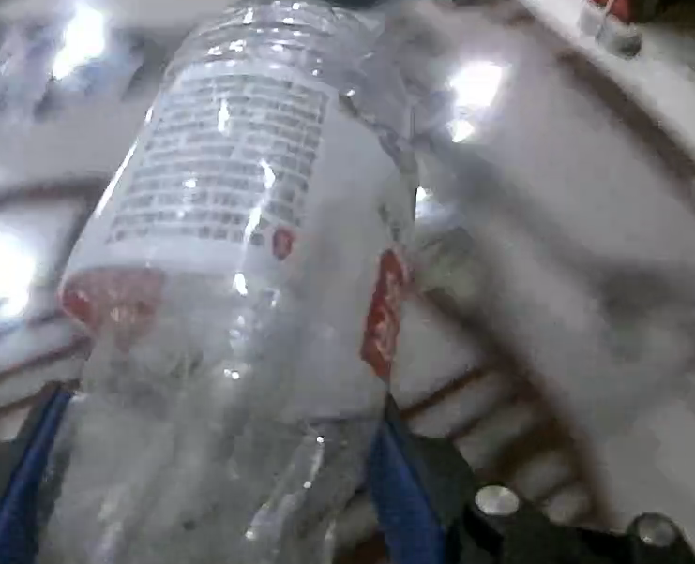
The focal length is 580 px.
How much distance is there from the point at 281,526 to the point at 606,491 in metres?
0.167

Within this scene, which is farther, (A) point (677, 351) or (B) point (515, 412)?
(A) point (677, 351)

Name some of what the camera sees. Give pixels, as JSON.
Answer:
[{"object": "crushed clear plastic bottle", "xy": [230, 332]}]

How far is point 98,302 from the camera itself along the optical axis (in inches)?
3.45

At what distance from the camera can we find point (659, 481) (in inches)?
8.21

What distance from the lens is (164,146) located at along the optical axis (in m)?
0.097

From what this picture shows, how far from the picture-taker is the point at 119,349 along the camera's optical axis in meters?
0.086

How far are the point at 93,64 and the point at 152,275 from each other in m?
0.257

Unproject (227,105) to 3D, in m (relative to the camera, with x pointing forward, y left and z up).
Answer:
(0.100, 0.021, 0.032)

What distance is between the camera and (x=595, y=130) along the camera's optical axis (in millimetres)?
321

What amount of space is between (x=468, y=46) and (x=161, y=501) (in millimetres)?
339

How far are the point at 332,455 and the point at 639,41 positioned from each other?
7.630 feet

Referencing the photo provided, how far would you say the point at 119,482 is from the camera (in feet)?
0.267

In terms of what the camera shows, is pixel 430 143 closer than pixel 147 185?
No

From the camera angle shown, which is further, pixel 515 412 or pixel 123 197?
pixel 515 412

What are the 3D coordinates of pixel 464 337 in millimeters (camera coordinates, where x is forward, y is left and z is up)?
(229, -48, -22)

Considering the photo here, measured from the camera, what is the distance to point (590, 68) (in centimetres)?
36.0

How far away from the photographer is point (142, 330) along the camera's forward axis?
0.085 meters
